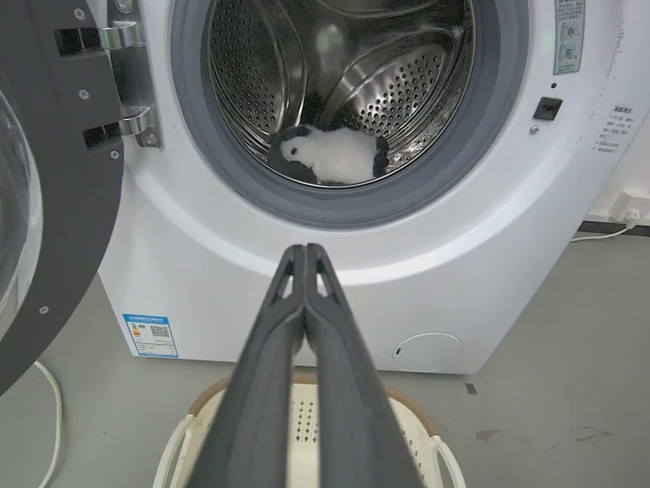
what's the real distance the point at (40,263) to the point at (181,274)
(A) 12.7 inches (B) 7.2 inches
B
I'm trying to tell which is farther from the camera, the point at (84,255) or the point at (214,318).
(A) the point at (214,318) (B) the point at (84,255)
A
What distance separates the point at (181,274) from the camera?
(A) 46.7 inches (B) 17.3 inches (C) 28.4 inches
B
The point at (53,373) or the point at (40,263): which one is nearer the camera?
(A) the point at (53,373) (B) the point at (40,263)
B
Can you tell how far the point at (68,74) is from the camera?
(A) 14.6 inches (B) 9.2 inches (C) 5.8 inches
B
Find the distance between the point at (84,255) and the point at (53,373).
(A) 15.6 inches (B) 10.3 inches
A
